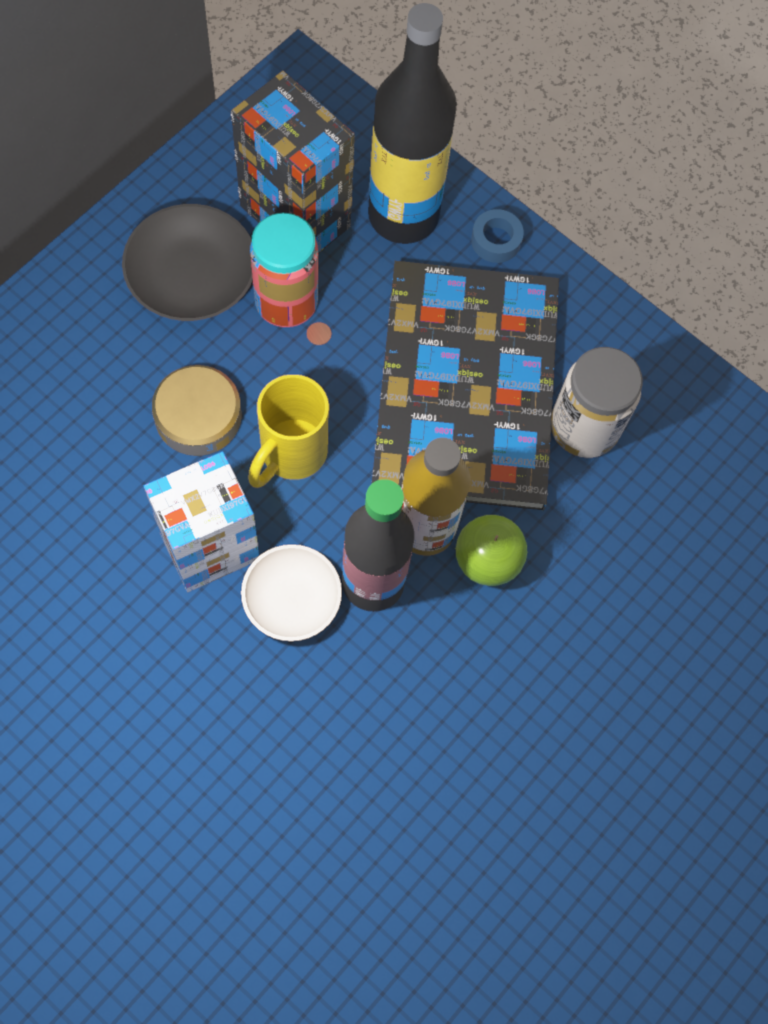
How far from the camera would you say the box near (204, 521) is? Round it. Write numbers in words. Answer: one hundred fifteen centimetres
Before the grasp: does the box near (204, 521) fit within a 3 centimetres grip aperture? Answer: no
Grasp planning: width of the jar near (596, 402)? Round it. Write numbers in words. Answer: seven centimetres
How wide should I open the fingers to get around the roll of tape? Round it. Write numbers in words. Answer: five centimetres
